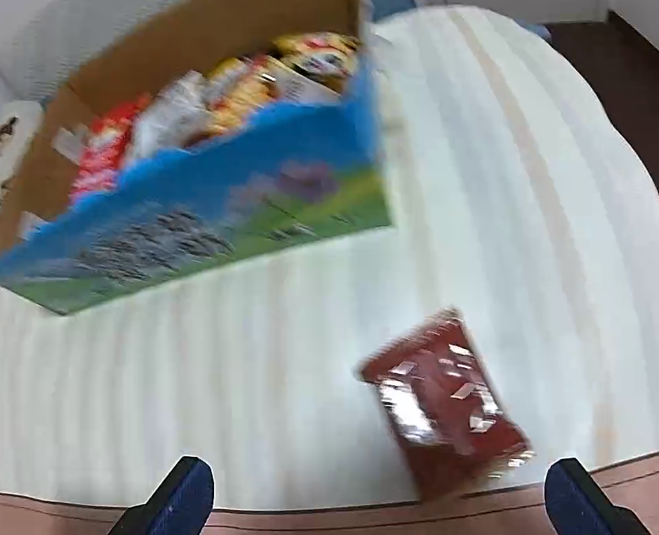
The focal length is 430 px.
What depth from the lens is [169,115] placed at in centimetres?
34.1

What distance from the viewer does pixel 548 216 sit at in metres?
0.259

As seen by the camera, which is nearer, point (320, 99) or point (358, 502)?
point (358, 502)

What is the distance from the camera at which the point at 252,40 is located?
408 mm

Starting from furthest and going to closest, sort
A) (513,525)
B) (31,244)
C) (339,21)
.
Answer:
(339,21), (31,244), (513,525)

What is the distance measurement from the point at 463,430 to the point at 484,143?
207 millimetres

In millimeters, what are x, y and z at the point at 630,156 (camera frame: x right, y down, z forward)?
(221, -95, 259)

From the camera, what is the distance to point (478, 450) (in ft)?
0.684

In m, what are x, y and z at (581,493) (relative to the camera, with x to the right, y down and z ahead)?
(0.058, 0.051, 0.076)

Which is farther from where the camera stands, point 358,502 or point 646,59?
point 646,59

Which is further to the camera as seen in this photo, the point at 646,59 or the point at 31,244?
the point at 646,59

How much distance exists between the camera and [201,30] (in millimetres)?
391

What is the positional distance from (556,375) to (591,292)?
0.059 m

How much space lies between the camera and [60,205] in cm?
40.0

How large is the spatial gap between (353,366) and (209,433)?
109mm

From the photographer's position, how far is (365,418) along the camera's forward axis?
0.784 feet

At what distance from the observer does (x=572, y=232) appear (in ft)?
0.821

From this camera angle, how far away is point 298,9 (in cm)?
38.1

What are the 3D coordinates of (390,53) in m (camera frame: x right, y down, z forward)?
(0.053, -0.215, 0.385)

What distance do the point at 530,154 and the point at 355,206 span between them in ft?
0.452

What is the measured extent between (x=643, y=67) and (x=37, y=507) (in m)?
2.302

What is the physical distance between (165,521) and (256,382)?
192 millimetres

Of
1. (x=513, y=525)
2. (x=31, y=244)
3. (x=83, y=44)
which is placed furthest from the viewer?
(x=83, y=44)
